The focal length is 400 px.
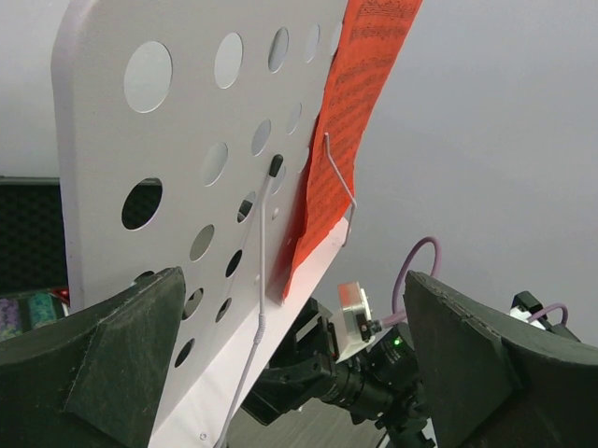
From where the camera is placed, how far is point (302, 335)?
0.46 metres

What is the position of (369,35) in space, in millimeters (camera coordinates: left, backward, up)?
(-55, -315, 147)

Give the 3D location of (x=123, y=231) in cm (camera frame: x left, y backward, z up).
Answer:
(5.7, -13.1, -0.3)

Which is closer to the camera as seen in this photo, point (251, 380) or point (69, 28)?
point (69, 28)

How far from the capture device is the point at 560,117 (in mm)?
723

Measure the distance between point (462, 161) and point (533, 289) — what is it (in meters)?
0.30

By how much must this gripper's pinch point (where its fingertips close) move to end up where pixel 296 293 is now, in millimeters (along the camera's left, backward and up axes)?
(-1, -246, -49)

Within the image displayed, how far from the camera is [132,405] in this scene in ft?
0.33

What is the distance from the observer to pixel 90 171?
10.6 centimetres

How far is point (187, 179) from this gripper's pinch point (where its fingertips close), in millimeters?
54

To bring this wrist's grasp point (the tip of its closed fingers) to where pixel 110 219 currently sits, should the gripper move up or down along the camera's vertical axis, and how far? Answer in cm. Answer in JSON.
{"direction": "up", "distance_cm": 2.0}

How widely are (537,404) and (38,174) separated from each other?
848 millimetres

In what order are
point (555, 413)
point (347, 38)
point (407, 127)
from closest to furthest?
point (555, 413) < point (347, 38) < point (407, 127)

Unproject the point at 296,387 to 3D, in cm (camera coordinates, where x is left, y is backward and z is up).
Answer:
(0.2, -39.6, -16.1)

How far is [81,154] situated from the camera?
101 millimetres

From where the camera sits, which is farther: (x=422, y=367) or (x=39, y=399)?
(x=422, y=367)

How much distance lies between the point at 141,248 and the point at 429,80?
0.81 m

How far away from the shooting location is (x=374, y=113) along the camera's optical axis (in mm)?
901

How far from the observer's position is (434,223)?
0.89 metres

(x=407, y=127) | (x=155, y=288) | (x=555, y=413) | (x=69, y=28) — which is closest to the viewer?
(x=555, y=413)

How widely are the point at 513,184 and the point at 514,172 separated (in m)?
0.02

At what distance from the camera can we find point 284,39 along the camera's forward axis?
0.18 m

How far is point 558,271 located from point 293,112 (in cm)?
76.3

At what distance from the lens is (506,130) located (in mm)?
772

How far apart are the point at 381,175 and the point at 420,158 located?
3.75 inches

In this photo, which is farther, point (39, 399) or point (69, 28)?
point (69, 28)

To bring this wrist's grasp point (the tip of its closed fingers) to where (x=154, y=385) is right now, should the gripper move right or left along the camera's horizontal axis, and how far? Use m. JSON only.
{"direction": "left", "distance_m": 0.039}
